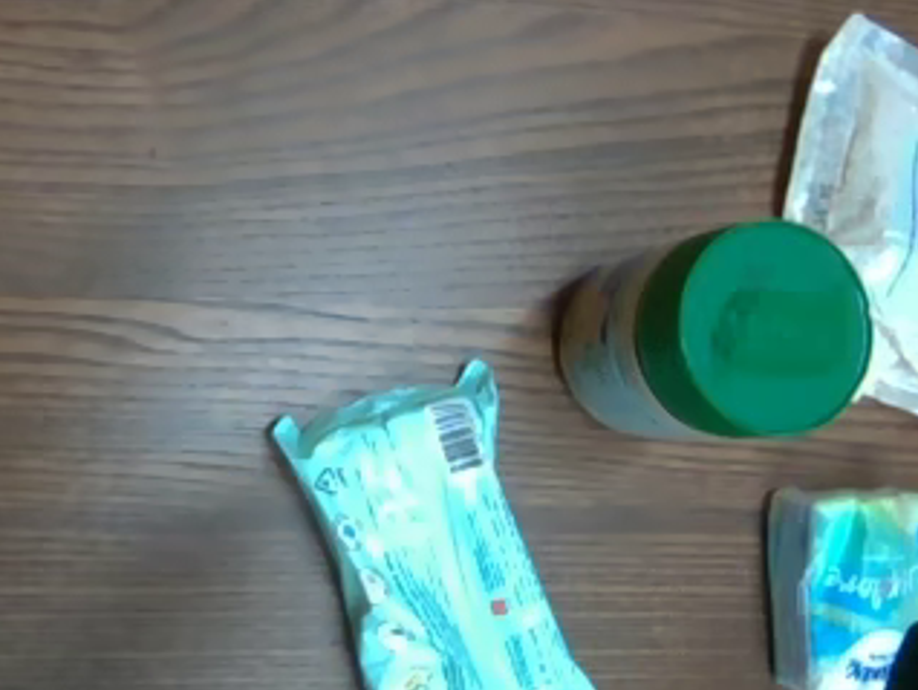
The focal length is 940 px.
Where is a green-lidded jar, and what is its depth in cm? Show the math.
Location: (714, 333)
Edges: (561, 329), (870, 329)
Span in the image = 870 - 561 = 309 px
Real span ≈ 9.7 cm
Depth = focal length * real span / span in the image = 940 * 9.7 / 309 = 29.5 cm
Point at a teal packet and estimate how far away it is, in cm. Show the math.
Location: (471, 677)
Edges: (344, 601), (523, 543)
Span in the image = sqrt((523 - 344)^2 + (601 - 543)^2) = 188 px
Real span ≈ 6.3 cm
Depth = focal length * real span / span in the image = 940 * 6.3 / 188 = 31.5 cm
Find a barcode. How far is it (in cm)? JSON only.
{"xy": [451, 417], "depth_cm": 32.2}
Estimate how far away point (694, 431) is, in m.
0.301
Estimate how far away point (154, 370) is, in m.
0.326
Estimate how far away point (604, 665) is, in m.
0.349
